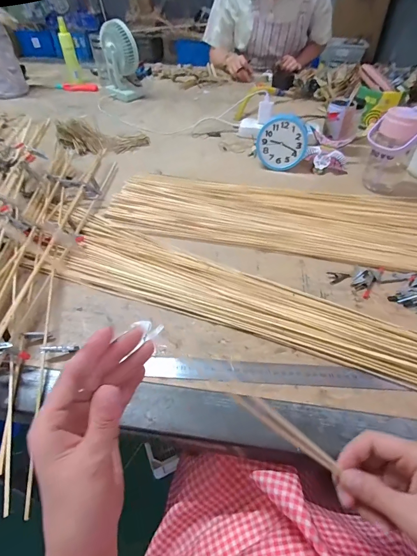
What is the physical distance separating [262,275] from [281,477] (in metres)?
0.291

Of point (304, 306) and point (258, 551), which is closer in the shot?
point (258, 551)

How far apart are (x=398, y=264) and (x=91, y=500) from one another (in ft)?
1.813

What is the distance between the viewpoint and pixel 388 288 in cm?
51.1

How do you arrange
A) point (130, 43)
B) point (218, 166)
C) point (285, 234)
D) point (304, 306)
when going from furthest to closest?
point (130, 43)
point (218, 166)
point (285, 234)
point (304, 306)

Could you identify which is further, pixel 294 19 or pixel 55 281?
pixel 294 19

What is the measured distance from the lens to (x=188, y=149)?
2.889 feet

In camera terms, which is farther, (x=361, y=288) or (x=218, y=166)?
(x=218, y=166)

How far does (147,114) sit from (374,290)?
2.875ft

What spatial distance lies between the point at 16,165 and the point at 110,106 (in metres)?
0.622

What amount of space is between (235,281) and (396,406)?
10.54 inches

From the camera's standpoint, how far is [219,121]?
37.52 inches

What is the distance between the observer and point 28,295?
0.476 metres

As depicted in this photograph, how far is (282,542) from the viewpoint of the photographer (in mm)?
341

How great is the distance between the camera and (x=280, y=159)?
2.546 ft

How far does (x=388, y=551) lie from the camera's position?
311 mm

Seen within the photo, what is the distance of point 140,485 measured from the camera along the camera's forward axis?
876mm

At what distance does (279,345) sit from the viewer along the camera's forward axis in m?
0.440

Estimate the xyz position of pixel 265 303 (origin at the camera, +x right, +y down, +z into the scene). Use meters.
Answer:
(0.085, 0.039, 0.480)

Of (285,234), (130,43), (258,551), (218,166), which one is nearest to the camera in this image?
(258,551)

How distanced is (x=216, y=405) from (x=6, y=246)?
40.9 cm

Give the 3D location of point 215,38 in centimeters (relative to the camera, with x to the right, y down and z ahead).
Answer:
(3.0, -106.3, 142.4)

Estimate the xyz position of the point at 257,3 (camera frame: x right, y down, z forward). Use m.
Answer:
(0.195, -1.095, 1.278)
